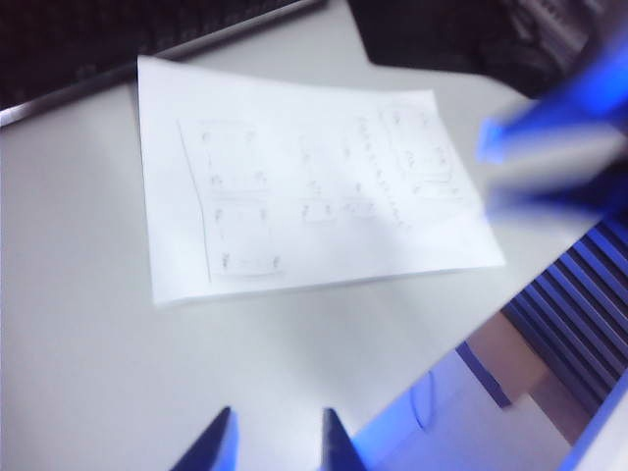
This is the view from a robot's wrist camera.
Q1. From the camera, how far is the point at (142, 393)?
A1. 26.5 centimeters

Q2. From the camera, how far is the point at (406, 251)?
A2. 36.9 centimeters

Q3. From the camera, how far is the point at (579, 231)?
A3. 44.2 centimeters

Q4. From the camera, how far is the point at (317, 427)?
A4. 28.2 centimeters

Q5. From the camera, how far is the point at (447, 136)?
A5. 45.6 centimeters

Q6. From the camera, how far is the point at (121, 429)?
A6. 25.3 centimeters

